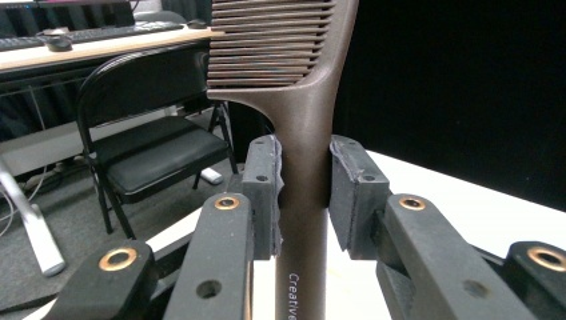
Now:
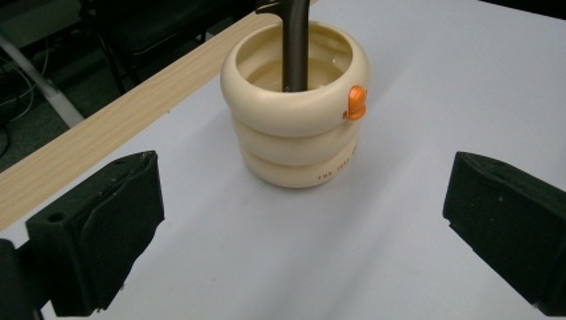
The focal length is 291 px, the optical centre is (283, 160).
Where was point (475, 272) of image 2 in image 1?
out of view
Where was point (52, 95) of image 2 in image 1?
[32, 221]
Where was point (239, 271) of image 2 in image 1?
out of view
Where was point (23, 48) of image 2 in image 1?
[18, 175]
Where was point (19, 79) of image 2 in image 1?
[3, 202]
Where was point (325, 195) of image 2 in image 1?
out of view
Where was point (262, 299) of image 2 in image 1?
out of view
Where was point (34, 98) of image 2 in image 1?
[11, 223]
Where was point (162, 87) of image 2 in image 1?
hidden
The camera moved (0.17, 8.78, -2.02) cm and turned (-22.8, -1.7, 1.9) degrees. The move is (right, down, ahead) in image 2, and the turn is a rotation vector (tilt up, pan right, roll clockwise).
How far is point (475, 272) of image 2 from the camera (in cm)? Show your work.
Same point in image 1: out of view, so can't triangulate
Depth ≈ 19.7 cm
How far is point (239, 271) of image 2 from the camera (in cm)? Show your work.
Same point in image 1: out of view, so can't triangulate
Depth ≈ 20.9 cm
